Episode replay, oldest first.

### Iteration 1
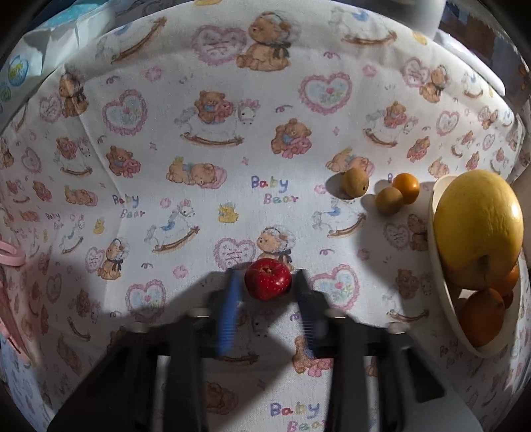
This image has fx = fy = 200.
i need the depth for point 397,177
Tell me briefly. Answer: Depth: 0.153 m.

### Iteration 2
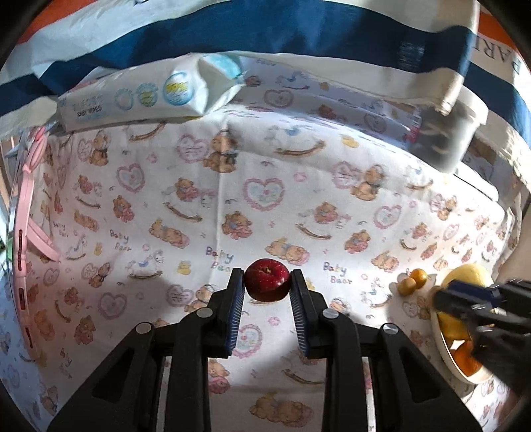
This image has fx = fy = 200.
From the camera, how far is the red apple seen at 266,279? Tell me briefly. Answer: Estimated at 0.114 m.
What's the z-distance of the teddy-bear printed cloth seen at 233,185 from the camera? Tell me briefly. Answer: Roughly 0.174 m from the viewpoint.

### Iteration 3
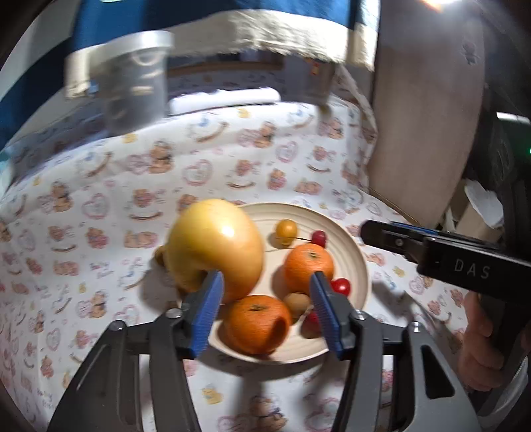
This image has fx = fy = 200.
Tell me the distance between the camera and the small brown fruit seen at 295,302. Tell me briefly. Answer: 0.164 m, roughly.
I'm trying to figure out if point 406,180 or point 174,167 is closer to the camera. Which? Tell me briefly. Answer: It looks like point 174,167 is nearer.
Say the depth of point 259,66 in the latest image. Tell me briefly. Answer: Roughly 0.323 m from the viewpoint.

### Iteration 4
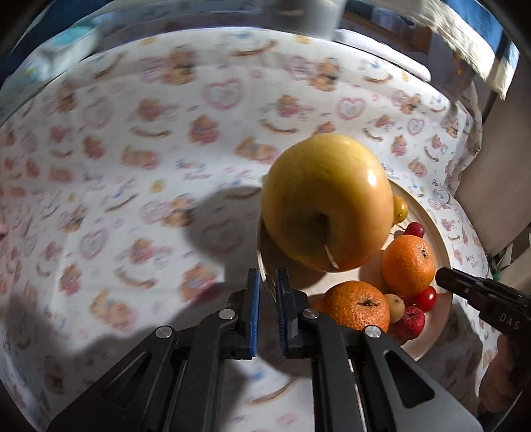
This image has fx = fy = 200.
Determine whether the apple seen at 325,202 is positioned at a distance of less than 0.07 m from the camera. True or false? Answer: False
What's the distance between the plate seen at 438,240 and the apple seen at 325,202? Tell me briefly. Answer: It's about 0.171 m.
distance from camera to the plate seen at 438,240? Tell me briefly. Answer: Depth: 0.159 m.

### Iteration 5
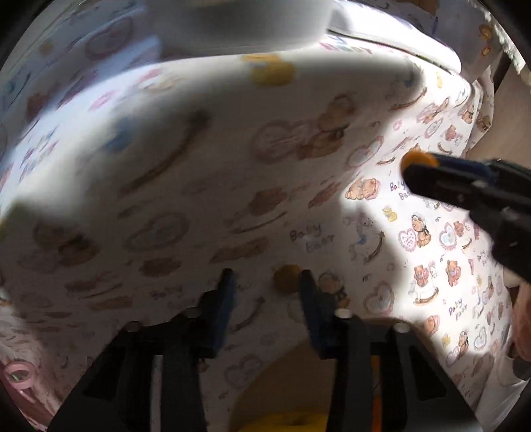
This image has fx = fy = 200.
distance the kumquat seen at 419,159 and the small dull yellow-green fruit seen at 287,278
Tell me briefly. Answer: ~0.121 m

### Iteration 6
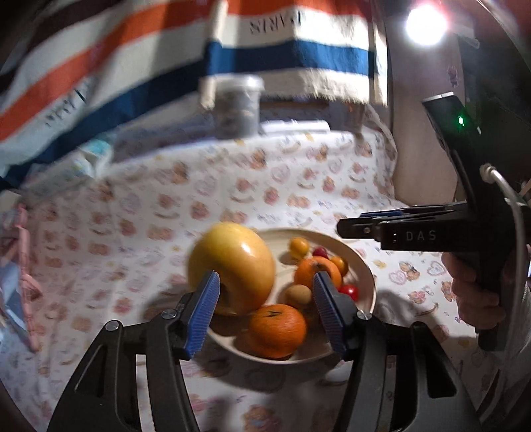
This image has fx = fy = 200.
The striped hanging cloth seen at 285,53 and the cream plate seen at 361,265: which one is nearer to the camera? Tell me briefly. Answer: The cream plate, I think.
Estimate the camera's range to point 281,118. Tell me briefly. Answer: I'd say 0.456 m.
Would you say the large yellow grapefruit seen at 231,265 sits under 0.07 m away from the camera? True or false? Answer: False
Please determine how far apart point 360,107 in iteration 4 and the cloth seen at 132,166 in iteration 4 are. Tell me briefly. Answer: About 0.265 m, straight-line.
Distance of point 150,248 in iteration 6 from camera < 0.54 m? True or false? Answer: True
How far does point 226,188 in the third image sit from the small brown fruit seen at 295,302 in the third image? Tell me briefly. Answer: Approximately 0.170 m.
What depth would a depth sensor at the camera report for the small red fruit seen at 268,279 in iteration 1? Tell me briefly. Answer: 0.112 m from the camera.
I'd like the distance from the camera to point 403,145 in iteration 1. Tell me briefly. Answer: It's about 0.145 m away.
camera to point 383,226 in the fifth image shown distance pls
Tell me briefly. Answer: Close to 0.184 m.
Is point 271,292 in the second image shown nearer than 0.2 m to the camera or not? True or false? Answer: True
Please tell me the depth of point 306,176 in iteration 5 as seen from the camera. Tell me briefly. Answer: 0.109 m, roughly.
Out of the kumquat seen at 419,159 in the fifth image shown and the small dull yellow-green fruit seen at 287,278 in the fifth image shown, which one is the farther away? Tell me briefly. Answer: Looks like the small dull yellow-green fruit.
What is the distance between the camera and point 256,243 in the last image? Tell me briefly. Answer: Maybe 0.179 m.
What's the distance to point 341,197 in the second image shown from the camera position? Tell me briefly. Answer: Maybe 0.177 m.
